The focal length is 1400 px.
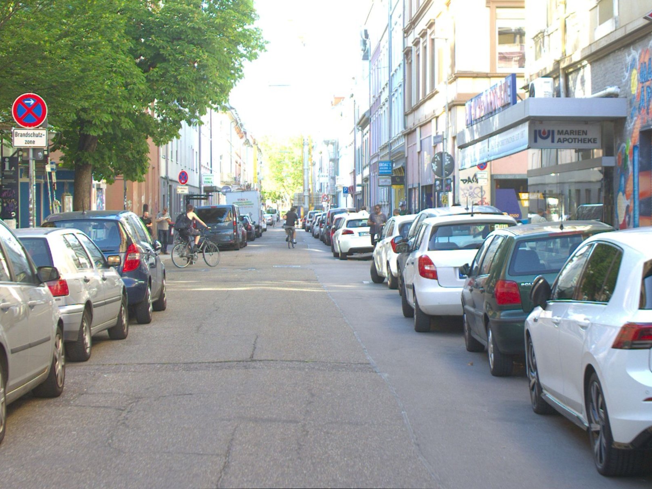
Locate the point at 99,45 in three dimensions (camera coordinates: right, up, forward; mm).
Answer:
(-5060, 4431, 31152)

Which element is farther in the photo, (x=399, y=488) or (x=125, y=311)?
(x=125, y=311)

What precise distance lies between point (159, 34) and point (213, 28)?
158 centimetres

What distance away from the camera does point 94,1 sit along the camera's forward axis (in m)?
34.0

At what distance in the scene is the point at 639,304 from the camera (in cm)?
805

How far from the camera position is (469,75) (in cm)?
4560

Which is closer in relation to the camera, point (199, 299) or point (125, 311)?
point (125, 311)

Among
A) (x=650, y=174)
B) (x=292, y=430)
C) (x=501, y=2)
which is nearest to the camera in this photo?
(x=292, y=430)

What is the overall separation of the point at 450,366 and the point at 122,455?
598 centimetres

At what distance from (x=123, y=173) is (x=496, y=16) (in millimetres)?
13435

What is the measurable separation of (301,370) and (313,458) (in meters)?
4.55

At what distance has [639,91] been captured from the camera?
2323 centimetres

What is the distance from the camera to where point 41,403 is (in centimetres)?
1128

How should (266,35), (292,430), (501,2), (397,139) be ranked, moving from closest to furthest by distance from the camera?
(292,430), (266,35), (501,2), (397,139)

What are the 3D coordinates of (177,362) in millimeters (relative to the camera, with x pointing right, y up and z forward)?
(-1514, -1189, 14171)

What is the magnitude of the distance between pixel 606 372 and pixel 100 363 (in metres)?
6.96

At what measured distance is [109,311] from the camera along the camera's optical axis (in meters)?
15.0

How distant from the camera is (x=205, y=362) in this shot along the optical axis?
14.2 meters

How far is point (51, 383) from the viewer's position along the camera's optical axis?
11.2 metres

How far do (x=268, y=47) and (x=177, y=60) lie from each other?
16.8 feet

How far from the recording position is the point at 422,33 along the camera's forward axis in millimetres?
61927

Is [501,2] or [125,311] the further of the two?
[501,2]

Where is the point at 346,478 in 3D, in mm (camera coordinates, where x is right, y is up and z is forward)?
(118, -1337, 8046)
